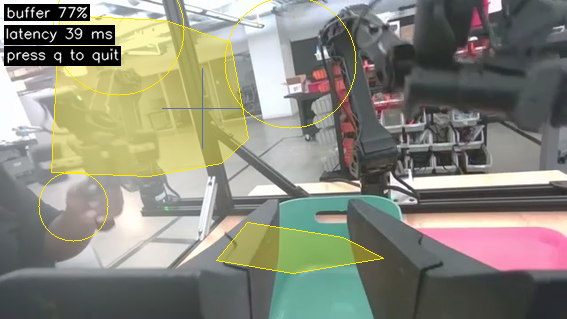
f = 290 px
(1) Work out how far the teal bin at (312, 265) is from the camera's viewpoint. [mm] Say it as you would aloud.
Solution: Four hundred sixty-three millimetres.
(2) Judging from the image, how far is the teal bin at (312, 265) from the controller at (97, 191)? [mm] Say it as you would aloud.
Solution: Three hundred thirty-seven millimetres.
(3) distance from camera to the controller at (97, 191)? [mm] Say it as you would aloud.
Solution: Three hundred ninety-three millimetres.
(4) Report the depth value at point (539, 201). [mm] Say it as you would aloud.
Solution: Four hundred ninety-nine millimetres.
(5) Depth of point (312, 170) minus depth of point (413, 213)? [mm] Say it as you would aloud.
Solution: Two thousand six hundred nineteen millimetres.
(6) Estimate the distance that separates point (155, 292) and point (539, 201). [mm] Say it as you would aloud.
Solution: Six hundred fifty-nine millimetres.
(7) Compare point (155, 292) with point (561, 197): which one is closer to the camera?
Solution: Point (155, 292).
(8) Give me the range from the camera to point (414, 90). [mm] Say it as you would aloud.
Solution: Three hundred thirty-seven millimetres.
